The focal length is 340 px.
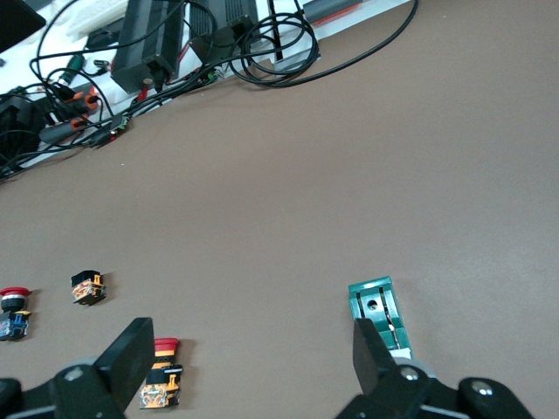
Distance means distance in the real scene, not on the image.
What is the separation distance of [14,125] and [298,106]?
68.0 centimetres

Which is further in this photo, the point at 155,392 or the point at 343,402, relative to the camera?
the point at 155,392

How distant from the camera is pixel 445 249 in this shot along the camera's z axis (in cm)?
34.8

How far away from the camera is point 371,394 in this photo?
0.095 m

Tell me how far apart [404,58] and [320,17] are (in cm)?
17.9

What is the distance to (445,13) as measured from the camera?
47.1 cm

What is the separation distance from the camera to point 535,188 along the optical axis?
33.9 centimetres

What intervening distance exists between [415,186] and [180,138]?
15.29 inches

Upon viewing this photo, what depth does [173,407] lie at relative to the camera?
1.271 ft

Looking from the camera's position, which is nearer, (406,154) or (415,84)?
(406,154)

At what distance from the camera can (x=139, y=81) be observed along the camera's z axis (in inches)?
25.98

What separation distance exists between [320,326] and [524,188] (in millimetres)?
254

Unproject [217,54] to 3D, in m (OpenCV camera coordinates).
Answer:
(-0.116, -0.283, 0.600)

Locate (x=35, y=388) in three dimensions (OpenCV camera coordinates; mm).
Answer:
(-79, 56, 108)

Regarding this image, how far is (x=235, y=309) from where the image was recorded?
40.9 centimetres

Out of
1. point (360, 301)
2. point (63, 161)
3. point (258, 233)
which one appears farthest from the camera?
point (63, 161)

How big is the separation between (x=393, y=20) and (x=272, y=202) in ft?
1.086

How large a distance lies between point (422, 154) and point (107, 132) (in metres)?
0.554

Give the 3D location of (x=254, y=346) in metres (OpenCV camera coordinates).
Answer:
(-0.031, 0.150, 0.382)

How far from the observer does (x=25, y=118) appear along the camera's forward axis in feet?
2.539

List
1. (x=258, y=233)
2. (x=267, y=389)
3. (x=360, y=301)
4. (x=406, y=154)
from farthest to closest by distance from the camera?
(x=258, y=233) > (x=406, y=154) > (x=267, y=389) > (x=360, y=301)

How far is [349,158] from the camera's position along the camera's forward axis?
1.428 feet

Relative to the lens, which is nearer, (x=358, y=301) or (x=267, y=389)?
(x=358, y=301)
